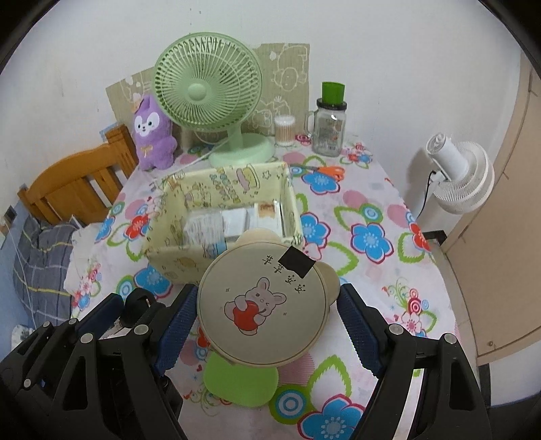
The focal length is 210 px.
Operator: Could you check if the round bunny lid located at (262, 305) is closer to the camera than 30 cm?
Robot: yes
Operator: Order the yellow box located at (176, 261) and the point at (358, 206) by distance to the camera: which is closest?
Robot: The yellow box located at (176, 261) is closer.
Operator: What's the depth to the point at (144, 94)?
Robot: 42.3 cm.
Operator: please estimate depth for the point at (115, 181)
Robot: Roughly 61.6 cm from the viewpoint.
Operator: What is the true 3D distance from the yellow box located at (176, 261) to the point at (144, 94)?
Robot: 53.0 cm
Operator: Report the depth value at the point at (302, 403).
Robot: Looks like 18.8 cm.
Operator: Would the point at (330, 105) be farther from the viewpoint than the point at (387, 97)?
Robot: no
Operator: How far is the point at (160, 178) from me, looking through this camera?
Robot: It's roughly 48.8 cm from the lens.
